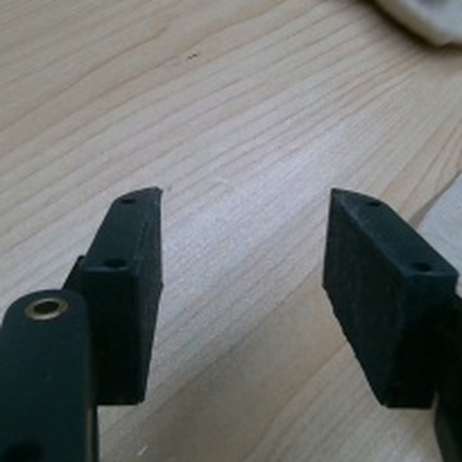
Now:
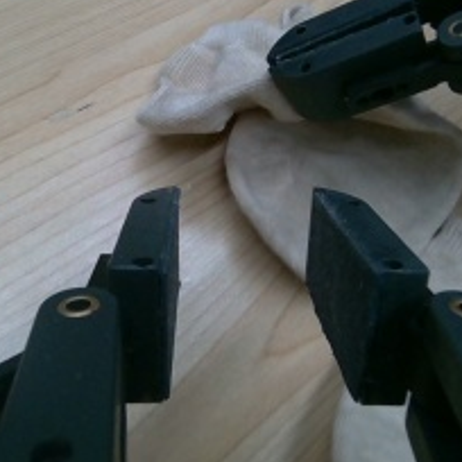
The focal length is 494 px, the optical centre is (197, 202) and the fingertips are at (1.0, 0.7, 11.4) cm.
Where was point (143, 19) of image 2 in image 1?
out of view
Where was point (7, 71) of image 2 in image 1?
[121, 27]
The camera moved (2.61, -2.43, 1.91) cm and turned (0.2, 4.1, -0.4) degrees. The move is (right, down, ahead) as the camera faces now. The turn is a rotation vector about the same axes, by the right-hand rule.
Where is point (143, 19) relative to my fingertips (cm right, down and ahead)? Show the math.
Match in image 1: out of view, so can't triangulate
Depth ≈ 21.6 cm
Right of the camera = (x − centre x) × depth ÷ focal length = (143 − 197) × 21.6 ÷ 494 = -2.4 cm
Down from the camera = (y − centre y) × depth ÷ focal length = (19 − 202) × 21.6 ÷ 494 = -8.0 cm
From the fingertips = (right, down, depth) − fingertips = (-2.4, -8.0, 21.6) − (1.0, 0.7, 11.4) = (-3.4, -8.7, 10.2) cm
Is that point where the fingertips would close? no
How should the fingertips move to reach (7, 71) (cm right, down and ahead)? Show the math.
Match in image 1: (121, 27)
Lens distortion: small
Corrected for the turn = (121, 27) rotated by (-0.2, -4.1, 0.4) degrees = (86, 26)
Parallax in x = 86 − 7 = 79 px
Pixels from centre = 86 − 197 = -111 px
Depth = (focal length × move right − pixels from centre × move ahead) ÷ parallax = (494 × 2.61 − (-111) × 1.91) ÷ 79 = (1289.34 − (-212.01)) ÷ 79 = 1501.35 ÷ 79 = 19.0 cm
Right of the camera = (x − centre x) × depth ÷ focal length = (7 − 197) × 19.0 ÷ 494 = -7.3 cm
Down from the camera = (y − centre y) × depth ÷ focal length = (71 − 202) × 19.0 ÷ 494 = -5.0 cm
From the fingertips = (right, down, depth) − fingertips = (-7.3, -5.0, 19.0) − (1.0, 0.7, 11.4) = (-8.3, -5.7, 7.6) cm
Is that point where the fingertips would close? no
